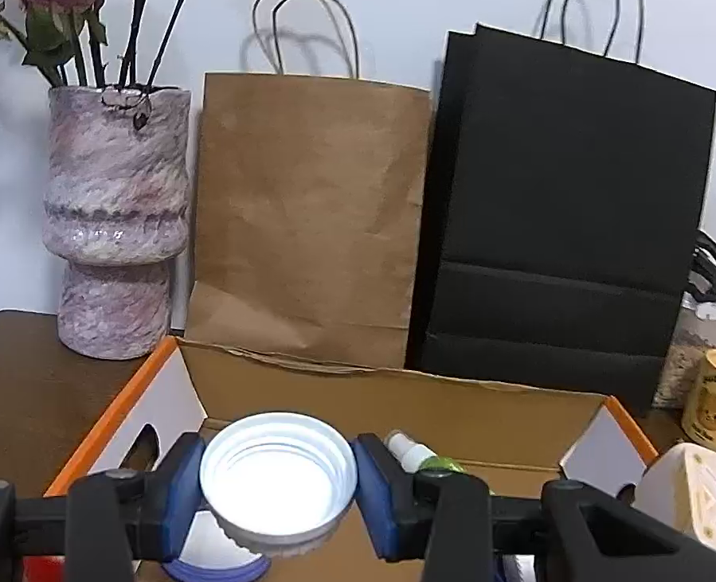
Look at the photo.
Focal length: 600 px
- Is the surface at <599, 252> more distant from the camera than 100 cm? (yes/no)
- No.
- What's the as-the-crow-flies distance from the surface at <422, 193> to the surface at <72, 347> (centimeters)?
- About 35 cm.
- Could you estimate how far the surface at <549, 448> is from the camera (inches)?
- That's 17 in.
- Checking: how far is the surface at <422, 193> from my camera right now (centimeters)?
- The depth is 53 cm.
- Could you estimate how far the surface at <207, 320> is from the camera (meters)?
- Roughly 0.54 m from the viewpoint.
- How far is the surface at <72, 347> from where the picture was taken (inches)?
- Estimated at 20 in.
